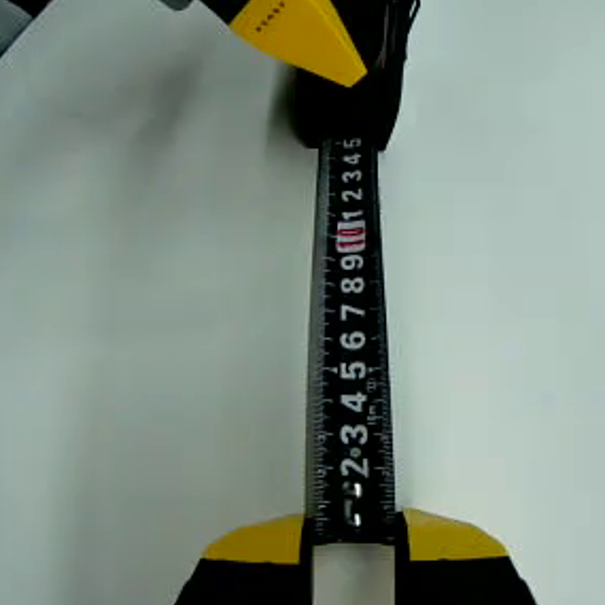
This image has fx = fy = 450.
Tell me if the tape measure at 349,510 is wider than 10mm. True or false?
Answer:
True.
